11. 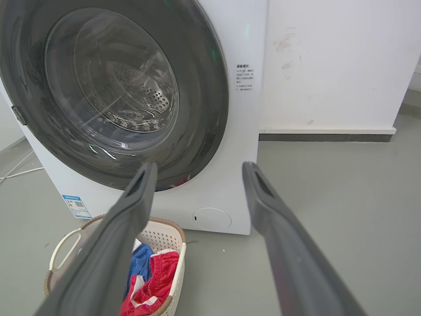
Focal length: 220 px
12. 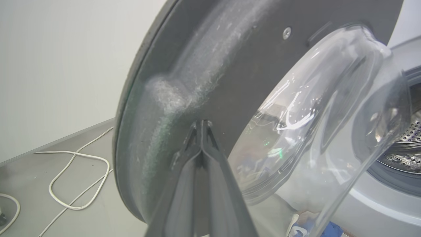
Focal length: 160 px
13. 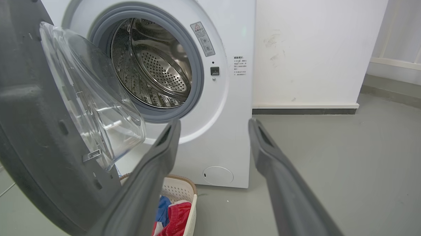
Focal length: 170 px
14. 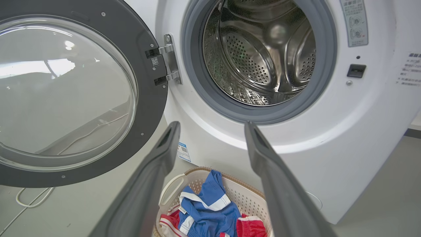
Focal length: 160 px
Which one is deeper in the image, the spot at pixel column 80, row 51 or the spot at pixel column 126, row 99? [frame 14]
The spot at pixel column 126, row 99, I'd say.
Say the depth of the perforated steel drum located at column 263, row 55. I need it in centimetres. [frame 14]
Close to 69.6cm.
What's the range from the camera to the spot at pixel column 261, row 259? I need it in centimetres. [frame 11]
The depth is 63.7cm.
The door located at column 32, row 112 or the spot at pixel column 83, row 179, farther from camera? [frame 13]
The spot at pixel column 83, row 179 lies farther out.
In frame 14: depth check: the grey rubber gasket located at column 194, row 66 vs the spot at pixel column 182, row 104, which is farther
The more distant is the spot at pixel column 182, row 104.
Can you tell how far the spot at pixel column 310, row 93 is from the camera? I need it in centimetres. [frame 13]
Roughly 101.7cm.
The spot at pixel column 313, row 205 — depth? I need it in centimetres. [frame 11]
About 79.1cm.
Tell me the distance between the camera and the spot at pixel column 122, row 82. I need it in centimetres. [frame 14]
About 38.8cm from the camera.
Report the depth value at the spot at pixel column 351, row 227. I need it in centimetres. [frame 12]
Depth: 48.7cm.
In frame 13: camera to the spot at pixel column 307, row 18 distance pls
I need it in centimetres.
82.5cm, roughly.
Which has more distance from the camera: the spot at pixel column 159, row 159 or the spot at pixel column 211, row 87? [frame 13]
Farther: the spot at pixel column 211, row 87
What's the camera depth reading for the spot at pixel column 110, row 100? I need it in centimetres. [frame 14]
The spot at pixel column 110, row 100 sits about 39.3cm away.
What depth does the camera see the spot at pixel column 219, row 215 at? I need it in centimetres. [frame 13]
Somewhere near 61.3cm.
